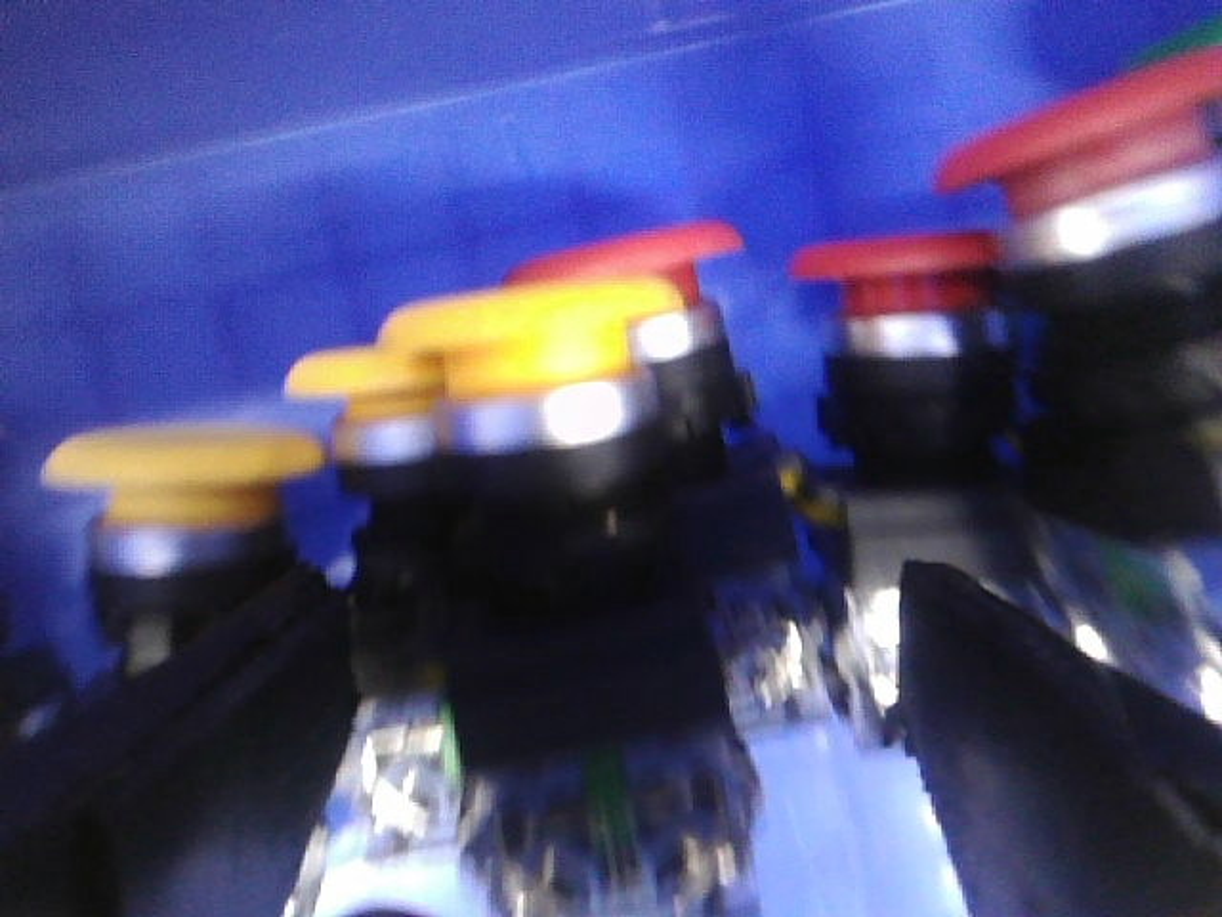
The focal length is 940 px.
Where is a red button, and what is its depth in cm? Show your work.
Location: (1138, 125)
Edges: (1072, 95), (1103, 188)
Size in pixels = sqrt((1103 - 1072)^2 + (188 - 95)^2) = 98 px
Real size ≈ 1.2 cm
Depth = focal length * real size / size in pixels = 940 * 1.2 / 98 = 11.5 cm
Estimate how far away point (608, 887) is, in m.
0.107
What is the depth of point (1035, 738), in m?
0.083
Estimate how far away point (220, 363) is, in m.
0.177
